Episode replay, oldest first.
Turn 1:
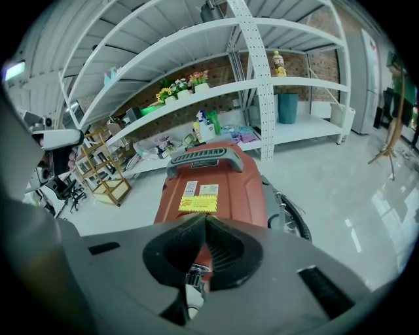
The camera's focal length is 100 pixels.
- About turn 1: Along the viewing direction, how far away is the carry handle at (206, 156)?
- 14.9 cm
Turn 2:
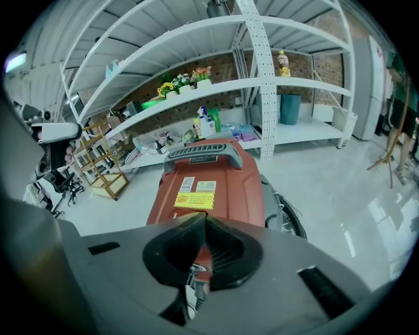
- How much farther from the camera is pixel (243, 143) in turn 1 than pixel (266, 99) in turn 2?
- 23.8 cm
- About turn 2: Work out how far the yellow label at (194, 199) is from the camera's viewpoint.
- 14.7 cm
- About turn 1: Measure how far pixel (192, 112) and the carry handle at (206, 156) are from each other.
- 125.5 cm
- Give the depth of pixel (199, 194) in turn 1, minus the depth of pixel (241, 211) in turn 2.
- 3.2 cm
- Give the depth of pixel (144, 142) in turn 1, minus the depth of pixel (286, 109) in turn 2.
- 76.9 cm
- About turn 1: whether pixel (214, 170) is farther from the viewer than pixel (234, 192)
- yes
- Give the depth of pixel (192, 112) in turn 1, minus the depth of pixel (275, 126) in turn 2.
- 58.4 cm
